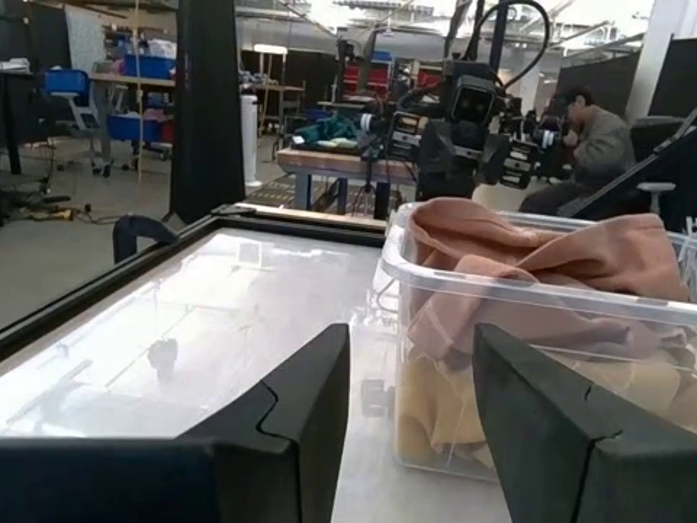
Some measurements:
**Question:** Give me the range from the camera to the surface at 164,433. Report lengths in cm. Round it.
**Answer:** About 34 cm.

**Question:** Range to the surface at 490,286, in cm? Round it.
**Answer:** About 25 cm.

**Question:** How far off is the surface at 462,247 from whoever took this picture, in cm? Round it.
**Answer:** About 33 cm.

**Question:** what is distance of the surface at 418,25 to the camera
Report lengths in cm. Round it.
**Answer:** About 470 cm.

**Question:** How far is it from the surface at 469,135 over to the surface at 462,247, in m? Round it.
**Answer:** About 0.29 m.

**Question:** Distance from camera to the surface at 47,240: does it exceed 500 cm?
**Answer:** No.

